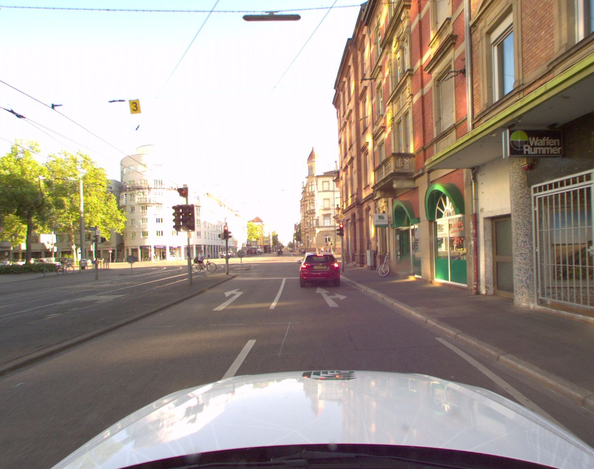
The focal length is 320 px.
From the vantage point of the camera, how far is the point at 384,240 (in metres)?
18.8

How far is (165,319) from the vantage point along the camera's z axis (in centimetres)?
750

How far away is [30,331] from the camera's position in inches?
253

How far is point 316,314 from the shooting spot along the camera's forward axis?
7.51m

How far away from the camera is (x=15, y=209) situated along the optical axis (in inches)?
1231

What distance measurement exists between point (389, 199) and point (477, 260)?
8.17 m

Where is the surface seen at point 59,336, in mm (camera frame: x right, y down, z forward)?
(-4075, 1760, 5870)

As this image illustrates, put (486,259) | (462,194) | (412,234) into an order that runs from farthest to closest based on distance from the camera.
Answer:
(412,234)
(462,194)
(486,259)

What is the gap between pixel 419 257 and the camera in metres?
13.2

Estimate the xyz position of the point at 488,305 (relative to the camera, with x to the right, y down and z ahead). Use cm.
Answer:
(460, 166, 722)

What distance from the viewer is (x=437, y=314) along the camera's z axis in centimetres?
650

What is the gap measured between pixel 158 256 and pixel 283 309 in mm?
73093

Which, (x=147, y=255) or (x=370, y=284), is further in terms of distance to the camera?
(x=147, y=255)

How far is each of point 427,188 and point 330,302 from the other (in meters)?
5.51

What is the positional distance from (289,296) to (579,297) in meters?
7.64

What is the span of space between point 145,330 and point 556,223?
864 centimetres

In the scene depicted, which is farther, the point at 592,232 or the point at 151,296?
the point at 151,296

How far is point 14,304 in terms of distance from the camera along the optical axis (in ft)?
34.4

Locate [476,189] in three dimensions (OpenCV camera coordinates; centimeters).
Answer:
(529, -131, 903)

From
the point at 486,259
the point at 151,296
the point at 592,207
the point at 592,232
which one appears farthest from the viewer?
the point at 151,296

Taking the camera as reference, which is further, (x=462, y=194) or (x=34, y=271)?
(x=34, y=271)

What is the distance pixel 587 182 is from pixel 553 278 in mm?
2242

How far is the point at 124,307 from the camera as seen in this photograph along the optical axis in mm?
8799
